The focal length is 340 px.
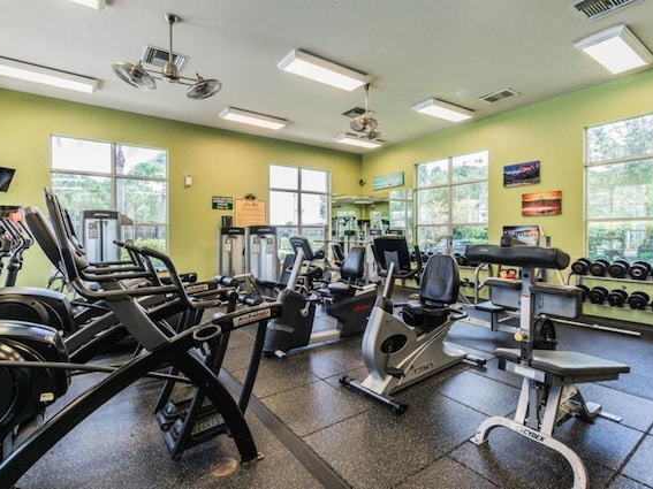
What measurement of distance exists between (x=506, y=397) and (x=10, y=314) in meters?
3.87

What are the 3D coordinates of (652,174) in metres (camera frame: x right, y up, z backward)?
(4.77, 1.03, -5.15)

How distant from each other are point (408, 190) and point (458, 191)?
1278 mm

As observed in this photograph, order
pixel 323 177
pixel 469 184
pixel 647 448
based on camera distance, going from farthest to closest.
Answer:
pixel 323 177
pixel 469 184
pixel 647 448

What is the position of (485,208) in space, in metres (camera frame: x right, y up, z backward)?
(3.27, 0.74, -7.10)

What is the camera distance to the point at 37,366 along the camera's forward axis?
1460mm

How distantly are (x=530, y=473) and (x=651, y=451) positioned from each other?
2.89 ft

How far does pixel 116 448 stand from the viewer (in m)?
2.08

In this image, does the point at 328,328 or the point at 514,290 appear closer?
the point at 514,290

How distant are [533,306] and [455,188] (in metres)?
5.92

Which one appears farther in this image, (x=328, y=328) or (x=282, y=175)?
(x=282, y=175)

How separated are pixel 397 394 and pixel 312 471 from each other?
1.15 m

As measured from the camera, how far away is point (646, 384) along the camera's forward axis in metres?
3.12

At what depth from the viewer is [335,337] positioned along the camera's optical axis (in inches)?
172

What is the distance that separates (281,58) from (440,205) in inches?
198

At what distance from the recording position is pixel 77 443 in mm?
2116

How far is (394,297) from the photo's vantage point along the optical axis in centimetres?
719

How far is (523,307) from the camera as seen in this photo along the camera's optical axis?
2.20m

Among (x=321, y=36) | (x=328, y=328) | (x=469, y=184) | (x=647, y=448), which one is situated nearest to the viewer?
(x=647, y=448)

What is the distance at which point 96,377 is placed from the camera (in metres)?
3.16

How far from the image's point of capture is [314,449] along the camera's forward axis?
2.12 meters

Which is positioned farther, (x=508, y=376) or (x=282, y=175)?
(x=282, y=175)

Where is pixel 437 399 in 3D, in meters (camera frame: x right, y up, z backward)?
(0.89, -1.26, -2.77)
